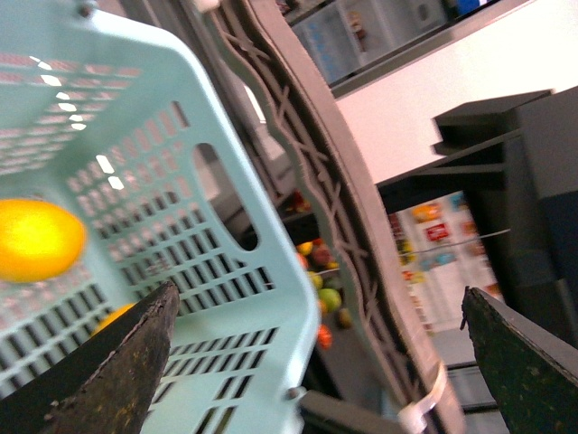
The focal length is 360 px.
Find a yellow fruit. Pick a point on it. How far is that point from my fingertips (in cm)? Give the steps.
Where the fingertips would meet: pixel (320, 297), depth ≈ 10.2 cm
Yellow fruit: pixel (36, 240), depth ≈ 27.8 cm
Ahead = object depth - fingertip depth = 27.8 - 10.2 = 17.6 cm
Right of the fingertips ≈ -20.5 cm
Down from the fingertips ≈ -0.7 cm
Total distance = √(ahead² + right² + down²) = √(17.6² + (-20.5)² + (-0.7)²) = 27.0 cm
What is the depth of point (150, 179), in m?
0.337
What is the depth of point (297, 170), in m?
0.111
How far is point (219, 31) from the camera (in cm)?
10.4
